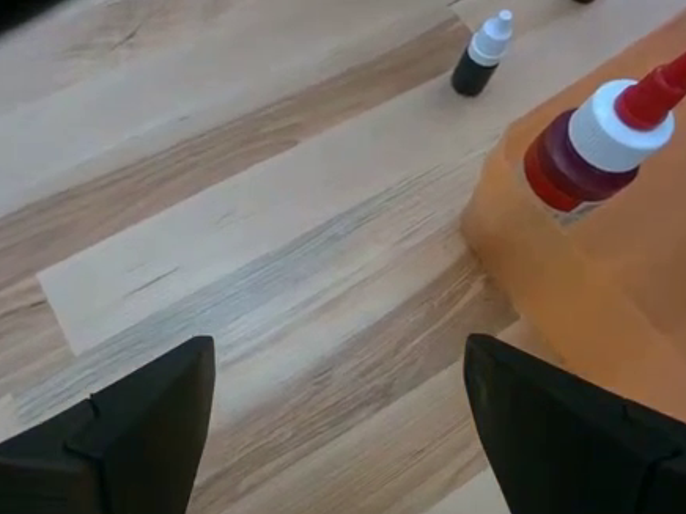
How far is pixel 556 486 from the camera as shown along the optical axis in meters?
0.08

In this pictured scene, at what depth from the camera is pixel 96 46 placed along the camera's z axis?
0.871 feet

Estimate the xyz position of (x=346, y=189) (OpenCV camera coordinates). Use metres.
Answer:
(0.001, -0.034, 0.259)

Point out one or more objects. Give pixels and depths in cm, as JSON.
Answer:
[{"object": "red-topped bottle", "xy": [593, 134], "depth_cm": 18.6}]

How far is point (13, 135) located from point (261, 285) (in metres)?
0.15

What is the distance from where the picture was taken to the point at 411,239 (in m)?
0.26

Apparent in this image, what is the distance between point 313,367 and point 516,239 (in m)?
0.10

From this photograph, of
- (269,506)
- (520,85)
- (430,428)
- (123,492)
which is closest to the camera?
(123,492)

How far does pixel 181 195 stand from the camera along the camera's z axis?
0.24 m

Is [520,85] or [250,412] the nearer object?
[250,412]

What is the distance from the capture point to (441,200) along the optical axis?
26.5cm

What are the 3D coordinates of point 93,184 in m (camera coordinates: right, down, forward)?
(-0.122, -0.035, 0.239)

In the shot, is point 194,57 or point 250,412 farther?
point 194,57

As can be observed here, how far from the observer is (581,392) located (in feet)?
0.26

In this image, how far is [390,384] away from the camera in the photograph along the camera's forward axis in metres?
0.23

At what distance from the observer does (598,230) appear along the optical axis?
27.3 centimetres

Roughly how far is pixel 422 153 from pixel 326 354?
11.8 centimetres
